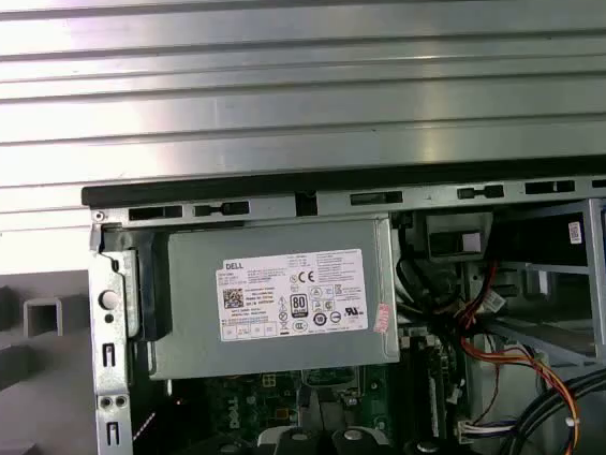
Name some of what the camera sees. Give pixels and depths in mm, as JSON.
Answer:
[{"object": "power supply", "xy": [274, 298], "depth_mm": 222}]

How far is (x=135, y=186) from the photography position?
21.2 centimetres

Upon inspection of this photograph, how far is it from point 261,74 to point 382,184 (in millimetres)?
225

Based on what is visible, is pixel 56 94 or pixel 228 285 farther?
pixel 56 94

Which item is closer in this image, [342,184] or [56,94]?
[342,184]

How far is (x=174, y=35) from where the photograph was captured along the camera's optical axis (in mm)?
389

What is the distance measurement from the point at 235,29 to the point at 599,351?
371 mm

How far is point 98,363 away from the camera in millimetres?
201

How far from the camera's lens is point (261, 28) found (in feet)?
1.291

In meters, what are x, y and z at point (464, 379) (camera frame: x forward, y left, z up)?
(0.362, -0.139, -0.131)

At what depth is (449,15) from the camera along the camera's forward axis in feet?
1.323

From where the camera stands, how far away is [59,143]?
1.243 feet

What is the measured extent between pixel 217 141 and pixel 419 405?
29.1 centimetres

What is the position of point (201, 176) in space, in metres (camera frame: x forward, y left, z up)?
(0.383, 0.092, 0.046)

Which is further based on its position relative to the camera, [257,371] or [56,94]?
[56,94]

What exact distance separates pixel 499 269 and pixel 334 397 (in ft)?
0.597

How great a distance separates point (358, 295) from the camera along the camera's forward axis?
22.4 centimetres

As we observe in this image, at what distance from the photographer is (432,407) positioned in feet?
1.125
